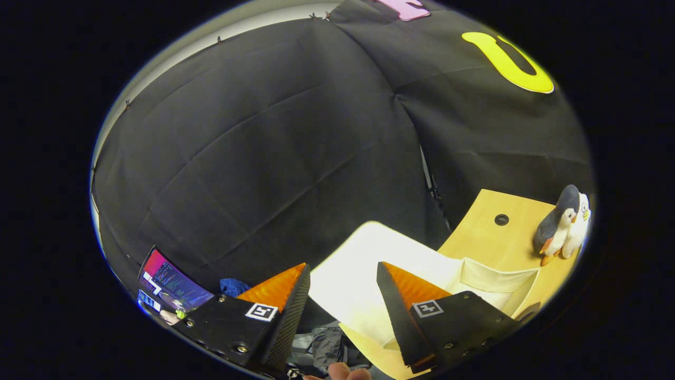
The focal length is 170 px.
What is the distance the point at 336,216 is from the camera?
70.4cm

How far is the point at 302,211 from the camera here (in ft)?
2.101

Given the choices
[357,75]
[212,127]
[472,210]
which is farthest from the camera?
[357,75]

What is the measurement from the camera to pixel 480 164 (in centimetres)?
56.2

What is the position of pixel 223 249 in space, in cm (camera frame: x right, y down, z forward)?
(-47.2, 24.1, 53.8)

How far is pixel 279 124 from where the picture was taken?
1.743 feet

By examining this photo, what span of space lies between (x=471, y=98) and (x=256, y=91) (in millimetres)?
800

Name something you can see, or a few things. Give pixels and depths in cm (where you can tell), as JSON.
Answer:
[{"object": "penguin plush", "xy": [564, 225]}, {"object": "blue cloth", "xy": [234, 287], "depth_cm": 56.3}, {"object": "cream storage box", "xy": [495, 282]}, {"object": "wooden table", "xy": [490, 238]}, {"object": "lit laptop screen", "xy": [169, 285]}]

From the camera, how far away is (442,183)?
2.808 ft

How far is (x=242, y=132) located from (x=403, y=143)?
68.0cm

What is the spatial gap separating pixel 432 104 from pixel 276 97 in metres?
0.649

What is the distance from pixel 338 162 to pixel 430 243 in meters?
0.847

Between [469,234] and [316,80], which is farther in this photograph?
[316,80]

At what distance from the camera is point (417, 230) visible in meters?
0.908

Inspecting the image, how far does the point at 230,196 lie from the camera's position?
514 millimetres

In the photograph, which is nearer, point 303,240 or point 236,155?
point 236,155

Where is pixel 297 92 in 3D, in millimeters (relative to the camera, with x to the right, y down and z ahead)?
(-170, -448, 522)

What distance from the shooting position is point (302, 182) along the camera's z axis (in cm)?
61.6
